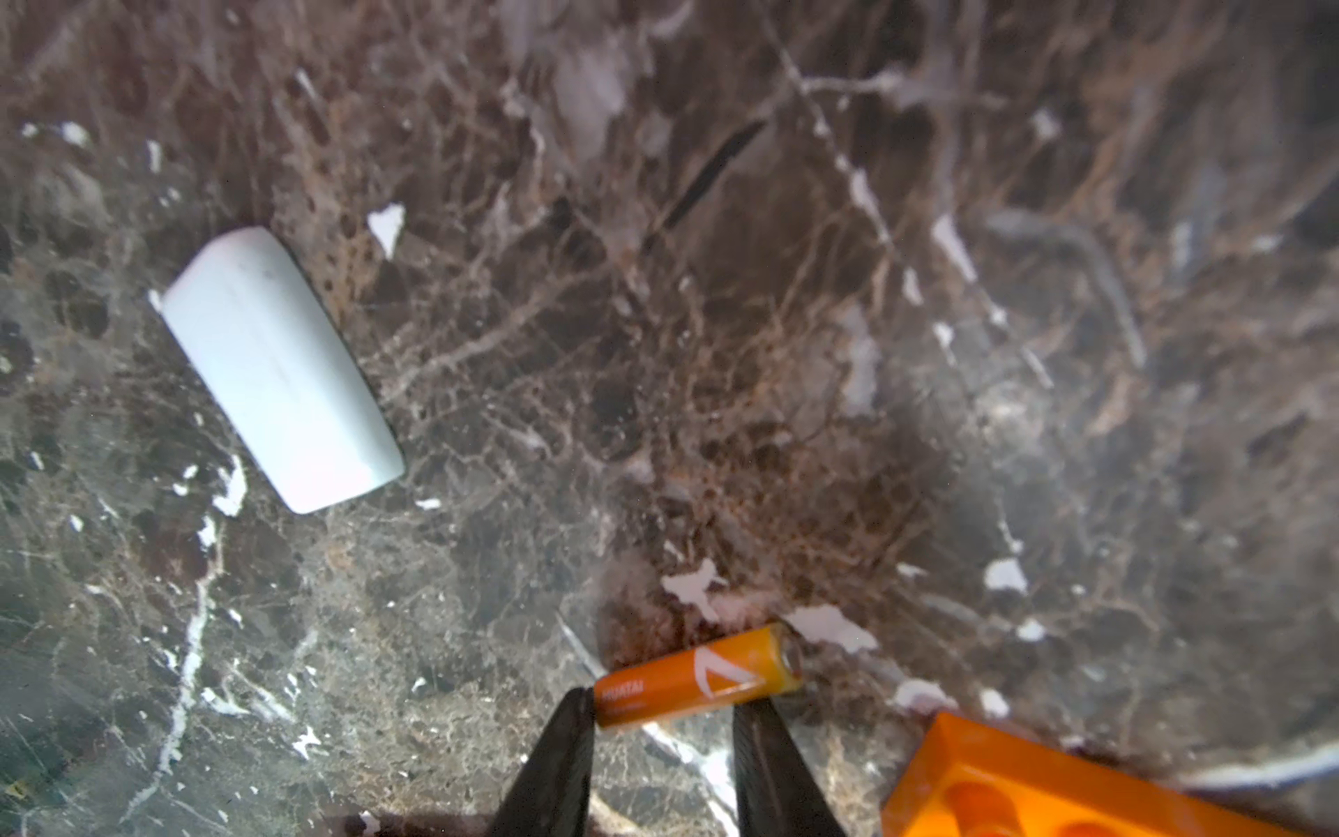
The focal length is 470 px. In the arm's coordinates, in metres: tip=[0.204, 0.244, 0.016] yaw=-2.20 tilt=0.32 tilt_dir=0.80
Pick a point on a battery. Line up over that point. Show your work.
Battery: at (746, 667)
Going straight down, the gripper lands at: (658, 704)
Error right in the image ≈ 0.017 m
Error up in the image ≈ 0.016 m
Image right, in the arm's axes = (cos(yaw), sin(yaw)) = (cos(-2.20), sin(-2.20)) = (-0.589, -0.808)
Image up, in the arm's axes = (-sin(yaw), cos(yaw)) = (0.808, -0.589)
Move = error right × image right + error up × image up = 0.017 × (-0.589, -0.808) + 0.016 × (0.808, -0.589) = (0.003, -0.023) m
Target = tip + move = (0.204, 0.244) + (0.003, -0.023) = (0.207, 0.221) m
Length of the move = √(0.003² + (-0.023)²) = 0.023 m
Lined up before the move (within 0.02 m)? 0.023 ≥ 0.02, so no
